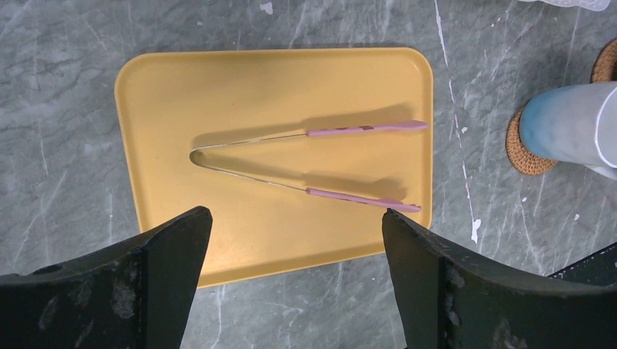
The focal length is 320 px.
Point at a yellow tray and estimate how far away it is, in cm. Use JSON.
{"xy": [198, 98], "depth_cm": 28.9}
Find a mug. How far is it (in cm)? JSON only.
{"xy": [568, 118], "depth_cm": 32.2}
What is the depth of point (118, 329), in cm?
7.8
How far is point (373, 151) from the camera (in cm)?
34.4
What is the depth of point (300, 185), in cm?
33.0
